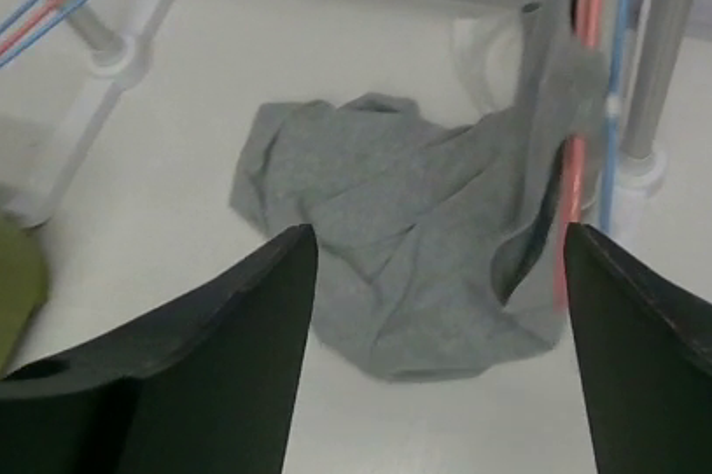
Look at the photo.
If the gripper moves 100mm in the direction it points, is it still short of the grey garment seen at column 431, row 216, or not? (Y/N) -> Y
